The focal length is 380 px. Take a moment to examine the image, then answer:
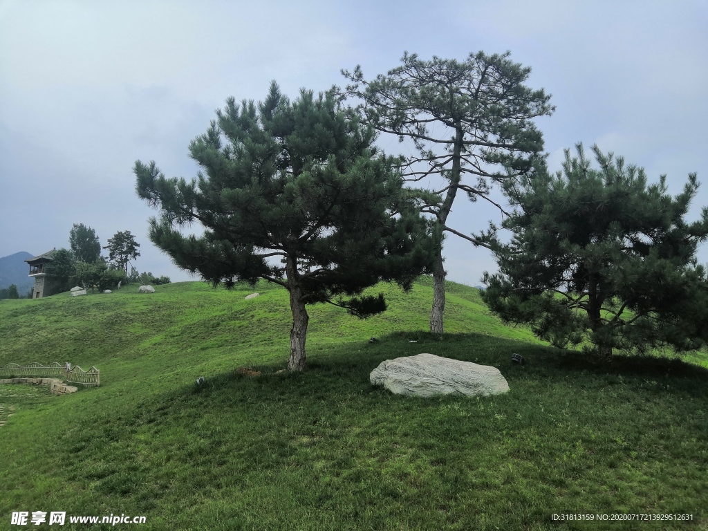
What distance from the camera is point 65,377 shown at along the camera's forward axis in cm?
2012

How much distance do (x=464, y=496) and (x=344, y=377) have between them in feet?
21.3

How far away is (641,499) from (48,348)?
33095 millimetres

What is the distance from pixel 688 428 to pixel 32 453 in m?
14.1

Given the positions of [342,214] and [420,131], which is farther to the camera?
[420,131]

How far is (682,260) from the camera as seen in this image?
10.4 meters

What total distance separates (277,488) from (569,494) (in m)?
4.31

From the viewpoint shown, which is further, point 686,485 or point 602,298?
point 602,298

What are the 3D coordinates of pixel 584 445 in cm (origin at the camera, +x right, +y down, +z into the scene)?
(395, 309, 659)

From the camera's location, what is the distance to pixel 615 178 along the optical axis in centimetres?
1143

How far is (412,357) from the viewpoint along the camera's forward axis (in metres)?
11.0

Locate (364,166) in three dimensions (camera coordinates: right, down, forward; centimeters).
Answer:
(29, -268, 1039)

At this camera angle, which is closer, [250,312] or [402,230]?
[402,230]

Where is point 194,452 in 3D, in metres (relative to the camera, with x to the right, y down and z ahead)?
(-3.23, 3.79, 7.79)

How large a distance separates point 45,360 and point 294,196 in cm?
2473

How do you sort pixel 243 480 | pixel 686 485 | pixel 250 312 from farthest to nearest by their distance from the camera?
pixel 250 312 > pixel 243 480 > pixel 686 485

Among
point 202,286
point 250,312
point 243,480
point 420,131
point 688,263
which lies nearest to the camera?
point 243,480

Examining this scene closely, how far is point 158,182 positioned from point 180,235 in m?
1.98

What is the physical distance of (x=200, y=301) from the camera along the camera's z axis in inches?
1475

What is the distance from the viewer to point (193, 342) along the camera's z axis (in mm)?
24859

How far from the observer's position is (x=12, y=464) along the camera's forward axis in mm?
8578

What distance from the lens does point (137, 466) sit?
7.58 m

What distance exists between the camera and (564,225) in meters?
11.3
